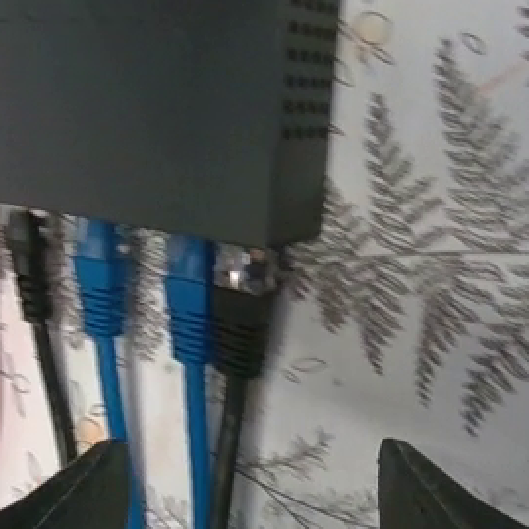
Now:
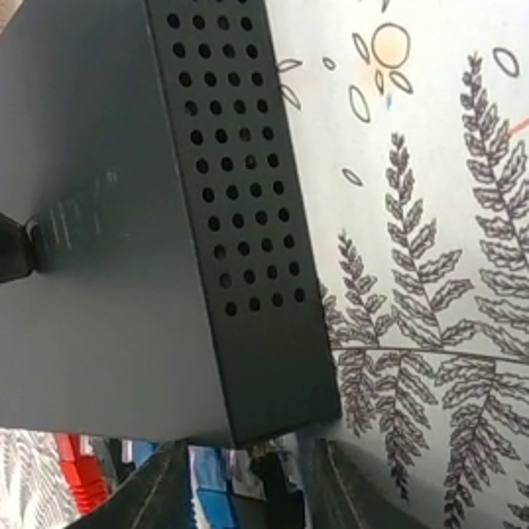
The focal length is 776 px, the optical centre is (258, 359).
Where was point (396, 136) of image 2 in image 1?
[376, 96]
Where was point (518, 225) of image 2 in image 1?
[480, 155]
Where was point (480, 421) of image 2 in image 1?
[448, 300]
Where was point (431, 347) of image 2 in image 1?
[405, 251]
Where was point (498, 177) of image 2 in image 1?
[465, 123]
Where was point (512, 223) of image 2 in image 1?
[476, 154]
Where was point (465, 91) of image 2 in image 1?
[437, 63]
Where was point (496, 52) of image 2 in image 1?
[464, 36]
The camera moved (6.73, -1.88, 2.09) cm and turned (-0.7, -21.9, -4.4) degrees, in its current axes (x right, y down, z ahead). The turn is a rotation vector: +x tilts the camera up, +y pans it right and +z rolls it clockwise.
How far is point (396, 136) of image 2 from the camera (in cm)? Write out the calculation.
In image 1: (376, 96)
Lens distortion: small
Corrected for the turn = (376, 96) rotated by (0.7, 21.9, 4.4) degrees = (742, 68)
Parallax in x = 742 - 396 = 346 px
Pixels from centre = 742 - 258 = 484 px
Depth = (focal length * move right - pixels from centre * move ahead) / parallax = (776 * 6.73 - 484 * 2.09) / 346 = (5222.48 - 1011.56) / 346 = 4210.92 / 346 = 12.2 cm
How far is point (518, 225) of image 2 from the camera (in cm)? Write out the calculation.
In image 1: (480, 155)
Lens distortion: small
Corrected for the turn = (480, 155) rotated by (0.7, 21.9, 4.4) degrees = (884, 133)
Parallax in x = 884 - 518 = 366 px
Pixels from centre = 884 - 258 = 626 px
Depth = (focal length * move right - pixels from centre * move ahead) / parallax = (776 * 6.73 - 626 * 2.09) / 366 = (5222.48 - 1308.34) / 366 = 3914.14 / 366 = 10.7 cm
